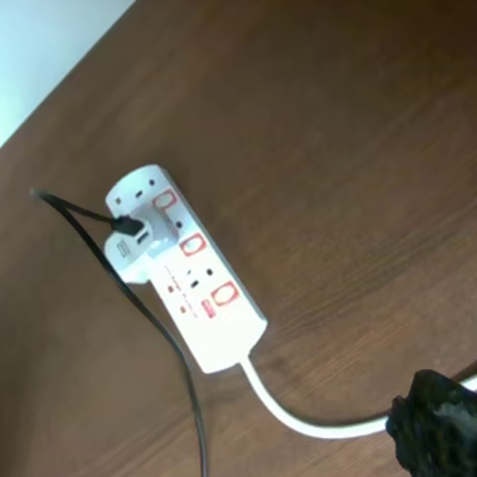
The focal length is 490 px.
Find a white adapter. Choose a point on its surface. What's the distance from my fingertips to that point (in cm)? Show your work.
Where the fingertips would meet: pixel (177, 391), depth ≈ 9.5 cm
White adapter: pixel (171, 257), depth ≈ 44.2 cm
Forward = object depth - fingertip depth = 44.2 - 9.5 = 34.7 cm
Right of the fingertips ≈ -0.6 cm
Down from the fingertips ≈ 0.6 cm
Straight-line distance = sqrt(forward^2 + right^2 + down^2) = sqrt(34.7^2 + (-0.6)^2 + 0.6^2) = 34.7 cm
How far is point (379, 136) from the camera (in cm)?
40.6
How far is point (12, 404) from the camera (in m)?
0.529
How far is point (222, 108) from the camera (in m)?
0.485
